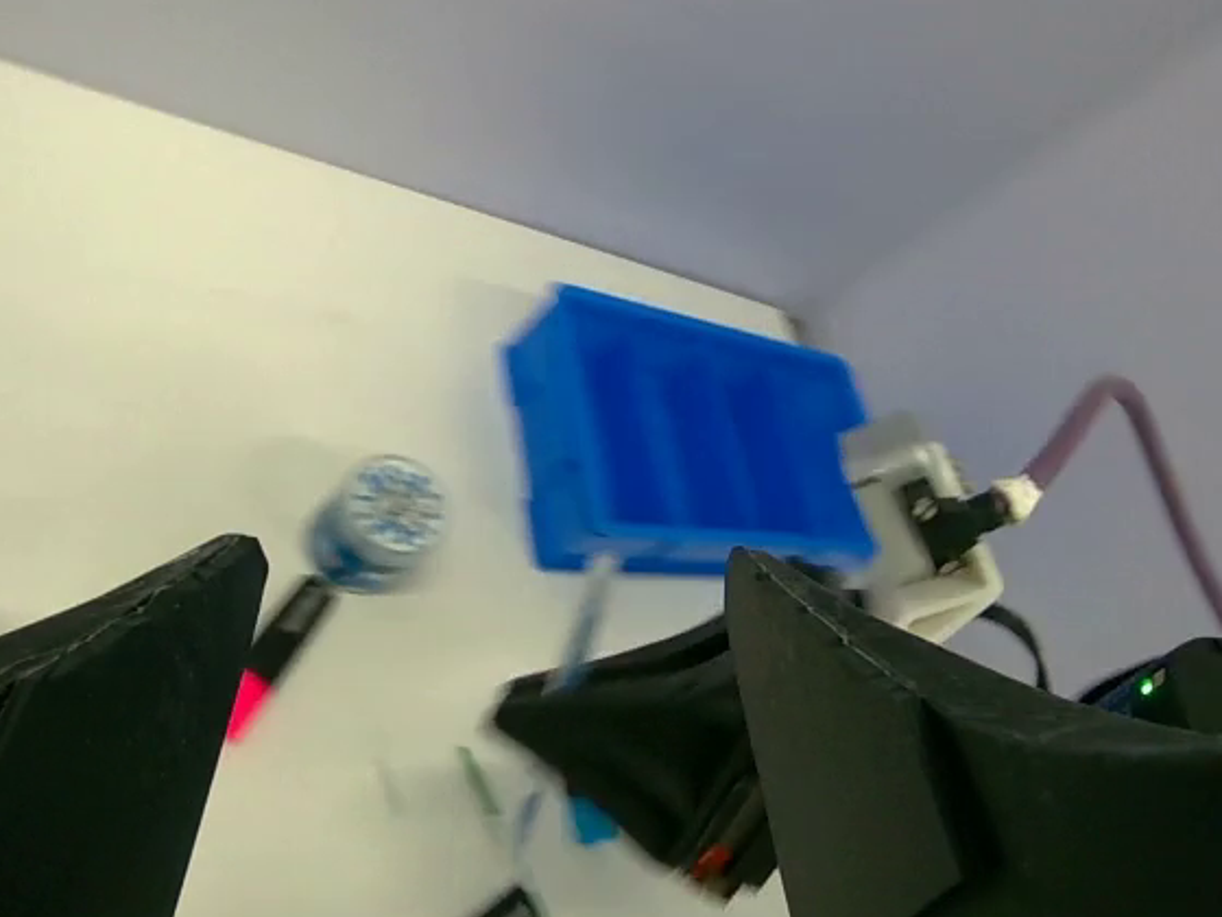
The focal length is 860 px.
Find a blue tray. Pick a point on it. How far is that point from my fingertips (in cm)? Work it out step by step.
Where the fingertips would meet: pixel (488, 562), depth ≈ 14.9 cm
Blue tray: pixel (681, 435), depth ≈ 74.7 cm
Ahead = object depth - fingertip depth = 74.7 - 14.9 = 59.8 cm
Right of the fingertips ≈ 14.4 cm
Down from the fingertips ≈ -4.3 cm
Total distance = √(ahead² + right² + down²) = √(59.8² + 14.4² + (-4.3)²) = 61.7 cm
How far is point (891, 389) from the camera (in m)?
0.874
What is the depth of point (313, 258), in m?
0.626
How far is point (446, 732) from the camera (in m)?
0.527
